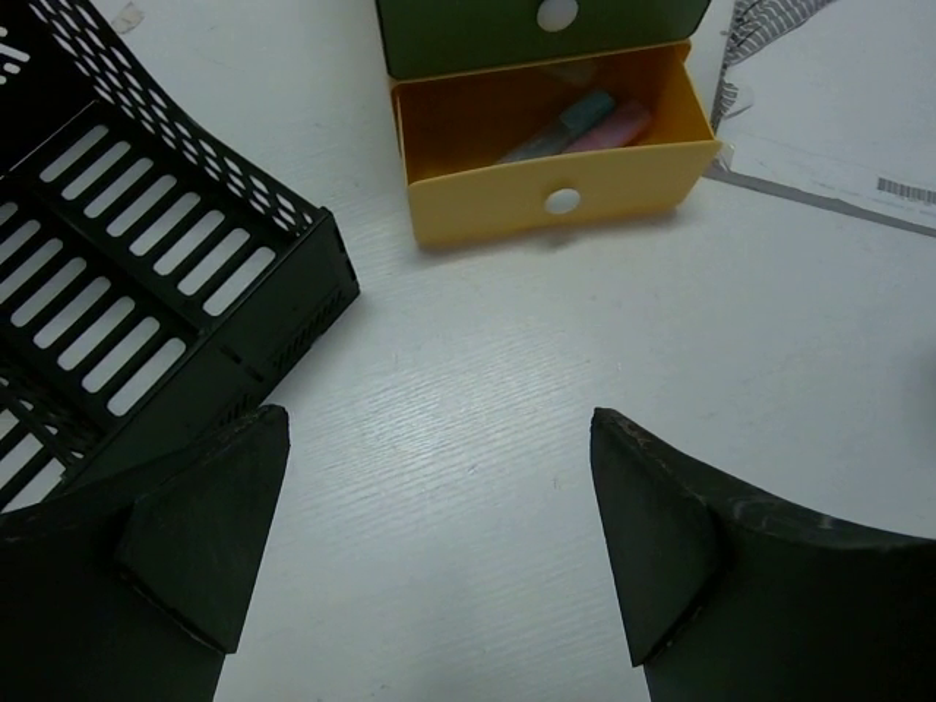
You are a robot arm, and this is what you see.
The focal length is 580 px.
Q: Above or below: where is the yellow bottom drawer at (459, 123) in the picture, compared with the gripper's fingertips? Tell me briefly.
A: The yellow bottom drawer at (459, 123) appears above the gripper's fingertips in the picture.
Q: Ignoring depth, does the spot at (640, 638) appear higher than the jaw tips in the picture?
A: No.
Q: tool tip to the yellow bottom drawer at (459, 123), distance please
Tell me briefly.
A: Looks like 0.320 m.
